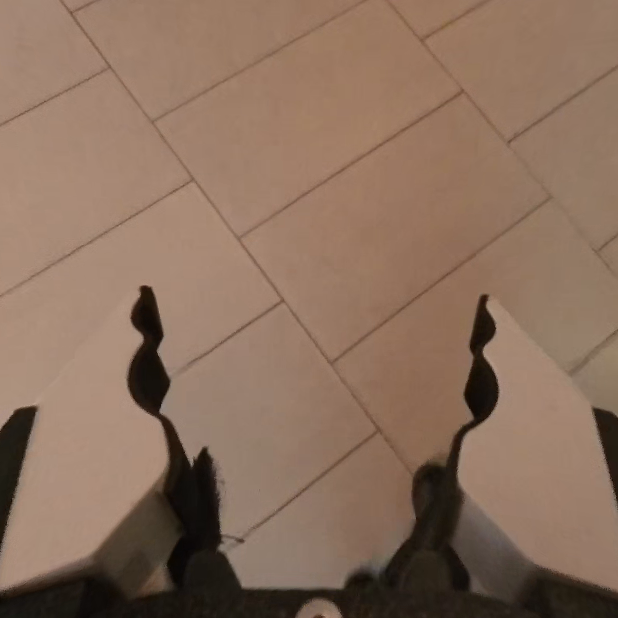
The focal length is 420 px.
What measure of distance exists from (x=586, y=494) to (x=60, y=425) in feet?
0.31

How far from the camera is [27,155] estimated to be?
86.7 centimetres

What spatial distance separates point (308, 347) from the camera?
0.82m

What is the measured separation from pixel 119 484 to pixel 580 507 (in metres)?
0.07

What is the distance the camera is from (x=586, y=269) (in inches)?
35.64

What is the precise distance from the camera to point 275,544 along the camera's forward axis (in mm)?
731

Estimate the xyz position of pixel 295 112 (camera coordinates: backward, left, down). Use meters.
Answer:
(-0.939, 0.031, -0.419)

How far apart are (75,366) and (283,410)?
70.5 centimetres

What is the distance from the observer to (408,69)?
98.7 centimetres

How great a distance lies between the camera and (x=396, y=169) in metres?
0.93

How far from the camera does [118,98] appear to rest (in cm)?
91.2

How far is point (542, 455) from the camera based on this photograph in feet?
0.24

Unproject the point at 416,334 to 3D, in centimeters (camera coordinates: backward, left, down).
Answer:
(-84.3, -21.3, 5.4)

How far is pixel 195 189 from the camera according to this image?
87.8 cm

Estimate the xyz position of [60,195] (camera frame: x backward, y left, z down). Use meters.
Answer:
(-0.852, 0.491, -0.220)

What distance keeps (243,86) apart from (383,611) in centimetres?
104.0
